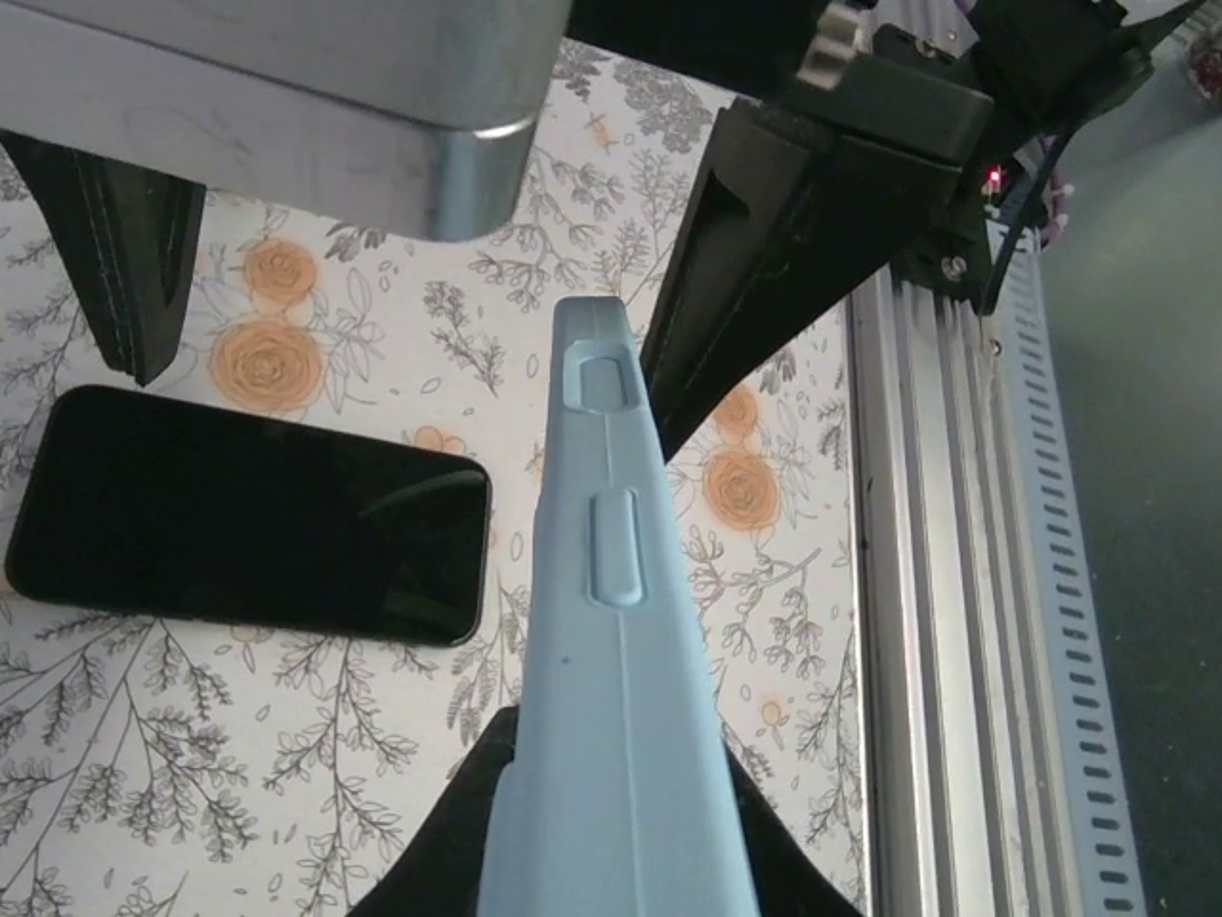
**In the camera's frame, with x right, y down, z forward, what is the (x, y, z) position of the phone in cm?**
(-11.2, 2.0, 27.5)

